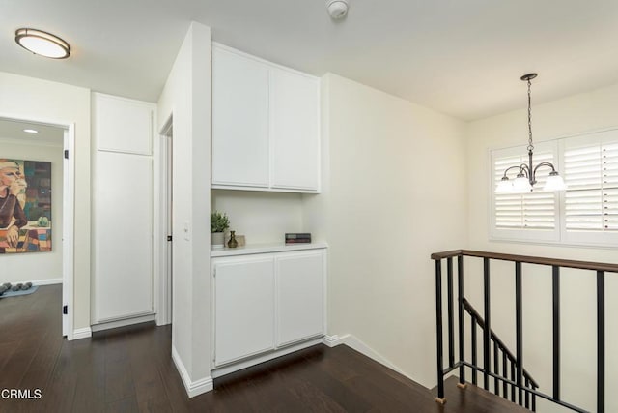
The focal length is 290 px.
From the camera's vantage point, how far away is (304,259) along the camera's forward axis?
2598mm

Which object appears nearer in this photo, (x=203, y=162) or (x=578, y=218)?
(x=203, y=162)

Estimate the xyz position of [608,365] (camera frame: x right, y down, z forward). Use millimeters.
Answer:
(3100, 1637, 3035)

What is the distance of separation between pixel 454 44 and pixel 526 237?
269 cm

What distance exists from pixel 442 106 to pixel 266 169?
2.54m

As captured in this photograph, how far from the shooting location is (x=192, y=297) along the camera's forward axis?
1.99 m

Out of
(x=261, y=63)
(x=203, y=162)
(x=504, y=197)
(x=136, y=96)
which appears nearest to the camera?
(x=203, y=162)

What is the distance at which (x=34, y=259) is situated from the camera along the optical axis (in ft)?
16.3

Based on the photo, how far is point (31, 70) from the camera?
2541 mm

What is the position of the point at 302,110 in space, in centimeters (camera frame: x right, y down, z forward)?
(-6, -89, 274)

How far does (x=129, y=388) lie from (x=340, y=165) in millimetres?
2378

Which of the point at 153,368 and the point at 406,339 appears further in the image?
the point at 406,339

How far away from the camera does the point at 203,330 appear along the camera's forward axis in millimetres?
2027

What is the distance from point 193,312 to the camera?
6.54ft

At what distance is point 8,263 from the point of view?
4.78 metres

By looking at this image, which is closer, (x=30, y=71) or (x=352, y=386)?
(x=352, y=386)

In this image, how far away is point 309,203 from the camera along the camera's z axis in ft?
9.73

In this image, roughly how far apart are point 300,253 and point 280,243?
344mm

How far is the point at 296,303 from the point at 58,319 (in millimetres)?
2940

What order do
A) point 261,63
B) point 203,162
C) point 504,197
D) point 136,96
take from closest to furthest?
point 203,162, point 261,63, point 136,96, point 504,197

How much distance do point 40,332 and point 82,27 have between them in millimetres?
2944

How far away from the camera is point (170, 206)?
3342 mm

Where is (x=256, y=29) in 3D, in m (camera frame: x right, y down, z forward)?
(-0.37, -1.25, 2.08)
